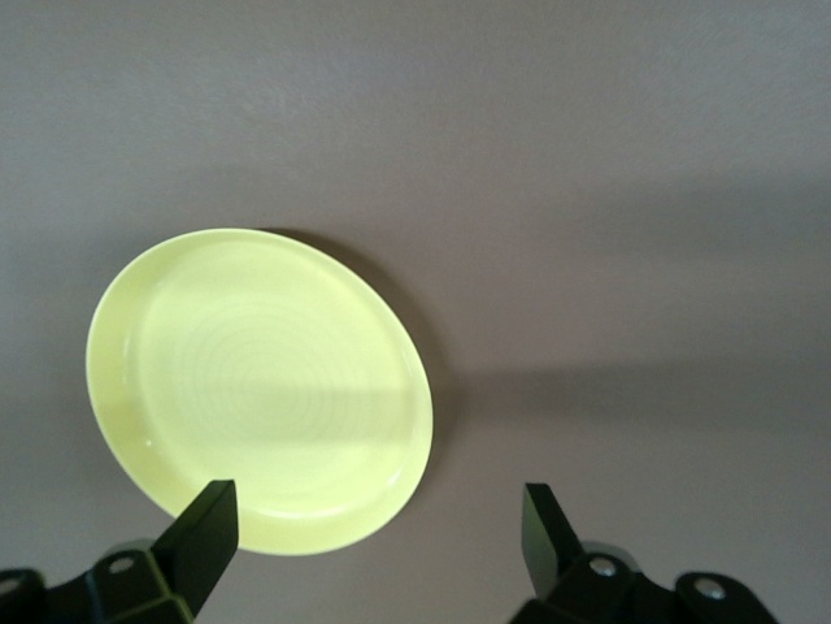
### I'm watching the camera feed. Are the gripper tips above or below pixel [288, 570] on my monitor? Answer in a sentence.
In the 2D image, the gripper tips are above pixel [288, 570].

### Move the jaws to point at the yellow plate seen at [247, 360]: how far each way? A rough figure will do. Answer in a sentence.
Move 8 centimetres to the left and 2 centimetres up to align with the yellow plate seen at [247, 360].

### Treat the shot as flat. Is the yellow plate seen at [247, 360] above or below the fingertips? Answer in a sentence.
In the shot, the yellow plate seen at [247, 360] is above the fingertips.

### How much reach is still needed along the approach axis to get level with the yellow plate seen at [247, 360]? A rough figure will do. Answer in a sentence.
The yellow plate seen at [247, 360] is 10 centimetres ahead.

